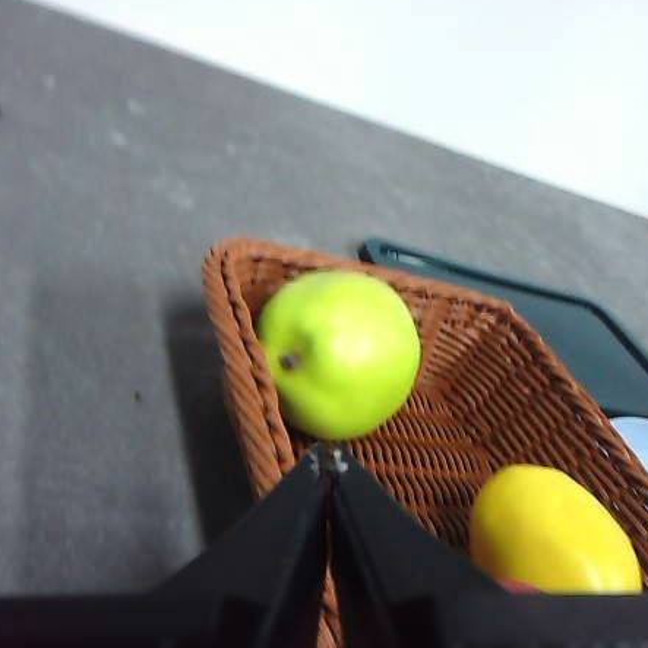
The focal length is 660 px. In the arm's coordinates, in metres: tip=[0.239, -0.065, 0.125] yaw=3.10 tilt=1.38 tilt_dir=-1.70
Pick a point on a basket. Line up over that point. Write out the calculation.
Basket: pixel (464, 405)
Going straight down, the gripper lands: below the image
Offset right in the image ≈ 0.130 m
Offset up in the image ≈ 0.198 m
Image right, in the arm's axes = (cos(yaw), sin(yaw)) = (cos(3.10), sin(3.10)) = (-0.999, 0.042)
Image up, in the arm's axes = (-sin(yaw), cos(yaw)) = (-0.042, -0.999)
Move = offset right * image right + offset up * image up = 0.130 * (-0.999, 0.042) + 0.198 * (-0.042, -0.999) = (-0.138, -0.192) m
New position = tip + move = (0.239, -0.065) + (-0.138, -0.192) = (0.101, -0.257) m
Length of the move = sqrt((-0.138)^2 + (-0.192)^2) = 0.236 m
Lined up before the move (within 0.02 m)? 0.236 >= 0.02, so no
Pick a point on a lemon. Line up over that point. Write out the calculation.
Lemon: pixel (552, 531)
Going straight down, the gripper lands: below the image
Offset right in the image ≈ 0.112 m
Offset up in the image ≈ 0.066 m
Image right, in the arm's axes = (cos(yaw), sin(yaw)) = (cos(3.10), sin(3.10)) = (-0.999, 0.042)
Image up, in the arm's axes = (-sin(yaw), cos(yaw)) = (-0.042, -0.999)
Move = offset right * image right + offset up * image up = 0.112 * (-0.999, 0.042) + 0.066 * (-0.042, -0.999) = (-0.115, -0.061) m
New position = tip + move = (0.239, -0.065) + (-0.115, -0.061) = (0.124, -0.126) m
Length of the move = sqrt((-0.115)^2 + (-0.061)^2) = 0.130 m
Lined up before the move (within 0.02 m)? 0.130 >= 0.02, so no
